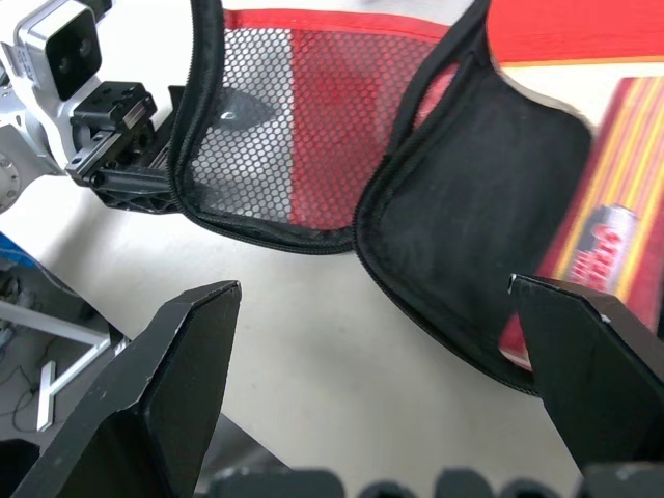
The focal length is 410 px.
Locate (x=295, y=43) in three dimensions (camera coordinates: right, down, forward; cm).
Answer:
(-1.5, -10.2, 19.9)

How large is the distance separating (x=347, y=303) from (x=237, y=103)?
114 millimetres

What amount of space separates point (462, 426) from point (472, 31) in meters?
0.182

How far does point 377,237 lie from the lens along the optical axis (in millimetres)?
190

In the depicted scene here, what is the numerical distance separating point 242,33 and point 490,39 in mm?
119

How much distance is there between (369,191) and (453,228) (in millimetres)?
43

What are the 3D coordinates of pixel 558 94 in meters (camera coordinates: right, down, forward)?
(0.098, -0.066, 0.170)

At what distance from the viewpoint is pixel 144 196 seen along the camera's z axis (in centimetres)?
22.5

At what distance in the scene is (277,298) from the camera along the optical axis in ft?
0.746

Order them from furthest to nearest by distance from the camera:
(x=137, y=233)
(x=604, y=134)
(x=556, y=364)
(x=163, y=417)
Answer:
1. (x=137, y=233)
2. (x=604, y=134)
3. (x=556, y=364)
4. (x=163, y=417)

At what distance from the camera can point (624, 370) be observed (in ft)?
0.212

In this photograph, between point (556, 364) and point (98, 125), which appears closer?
point (556, 364)

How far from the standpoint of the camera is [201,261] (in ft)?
0.853

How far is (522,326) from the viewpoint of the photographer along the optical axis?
10.0cm

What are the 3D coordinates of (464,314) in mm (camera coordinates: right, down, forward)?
(55, 26, 162)

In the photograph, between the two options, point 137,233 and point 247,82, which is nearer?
point 247,82

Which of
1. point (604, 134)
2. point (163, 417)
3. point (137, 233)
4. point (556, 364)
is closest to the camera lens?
point (163, 417)

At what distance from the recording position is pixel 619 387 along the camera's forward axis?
0.066 metres

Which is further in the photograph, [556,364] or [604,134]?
[604,134]

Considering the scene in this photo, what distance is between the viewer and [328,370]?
0.198 metres

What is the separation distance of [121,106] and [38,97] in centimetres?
4.1

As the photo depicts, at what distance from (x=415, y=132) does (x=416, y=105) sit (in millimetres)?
16

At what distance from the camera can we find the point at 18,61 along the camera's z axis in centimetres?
21.0
